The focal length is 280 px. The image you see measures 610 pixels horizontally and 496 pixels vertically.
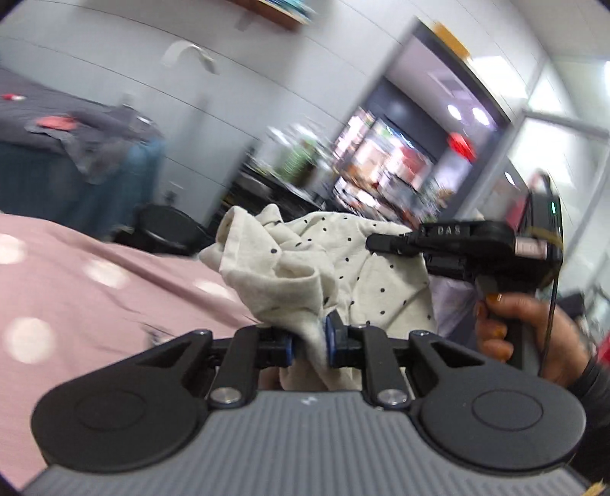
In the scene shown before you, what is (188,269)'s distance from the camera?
44.1 cm

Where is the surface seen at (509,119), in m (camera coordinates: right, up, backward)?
(1.452, 0.923, -1.512)

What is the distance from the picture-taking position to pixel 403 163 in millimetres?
4545

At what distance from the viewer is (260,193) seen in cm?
97.5

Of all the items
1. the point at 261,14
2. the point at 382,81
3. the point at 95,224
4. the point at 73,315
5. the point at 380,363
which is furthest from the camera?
the point at 382,81

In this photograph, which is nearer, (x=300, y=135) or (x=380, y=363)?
(x=380, y=363)

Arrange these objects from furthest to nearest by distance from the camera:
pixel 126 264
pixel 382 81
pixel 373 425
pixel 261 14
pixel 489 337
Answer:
1. pixel 382 81
2. pixel 261 14
3. pixel 126 264
4. pixel 489 337
5. pixel 373 425

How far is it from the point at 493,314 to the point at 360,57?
1.451 metres

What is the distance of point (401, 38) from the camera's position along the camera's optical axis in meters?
1.172

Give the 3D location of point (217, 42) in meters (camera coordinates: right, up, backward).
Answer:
(-0.449, 0.999, -1.067)

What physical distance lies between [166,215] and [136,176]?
27.9cm

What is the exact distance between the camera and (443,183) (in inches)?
170.37

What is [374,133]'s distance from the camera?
4246 mm

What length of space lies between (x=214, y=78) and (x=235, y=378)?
4.766 ft

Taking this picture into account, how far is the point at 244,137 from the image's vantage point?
4.318 ft

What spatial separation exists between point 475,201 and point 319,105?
1.165m

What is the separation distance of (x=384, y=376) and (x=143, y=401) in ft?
0.202

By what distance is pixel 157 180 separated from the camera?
1.309 meters

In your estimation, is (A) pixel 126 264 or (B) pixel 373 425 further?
(A) pixel 126 264

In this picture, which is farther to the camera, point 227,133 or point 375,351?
point 227,133

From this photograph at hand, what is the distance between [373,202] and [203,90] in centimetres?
358.9

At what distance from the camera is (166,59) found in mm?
1047

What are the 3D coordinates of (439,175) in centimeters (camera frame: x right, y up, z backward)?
(226.3, 124.3, -442.3)
